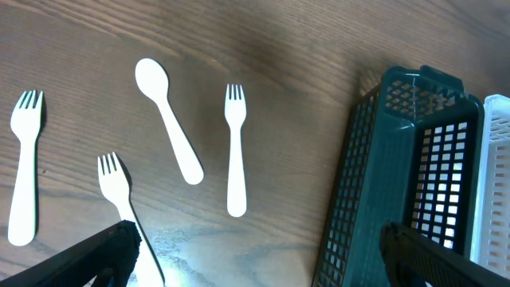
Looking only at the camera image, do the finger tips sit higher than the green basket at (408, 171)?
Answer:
No.
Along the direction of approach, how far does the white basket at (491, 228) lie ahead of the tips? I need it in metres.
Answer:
About 0.193 metres.
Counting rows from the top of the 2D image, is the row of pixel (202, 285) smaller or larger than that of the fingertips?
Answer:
The row number is larger for pixel (202, 285).
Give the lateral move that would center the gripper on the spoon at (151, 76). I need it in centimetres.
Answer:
It comes to 12.5 centimetres to the left.
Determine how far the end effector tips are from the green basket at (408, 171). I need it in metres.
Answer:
I estimate 0.328 metres.
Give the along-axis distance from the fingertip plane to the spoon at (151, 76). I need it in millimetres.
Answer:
239 millimetres or so.
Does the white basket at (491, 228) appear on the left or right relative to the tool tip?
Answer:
The answer is right.
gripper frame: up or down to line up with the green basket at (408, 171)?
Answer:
In the gripper frame, pointing straight at the green basket at (408, 171) requires the gripper to move down.
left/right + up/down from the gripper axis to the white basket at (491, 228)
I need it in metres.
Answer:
It's 0.319 metres to the right and 0.185 metres down in the gripper's frame.
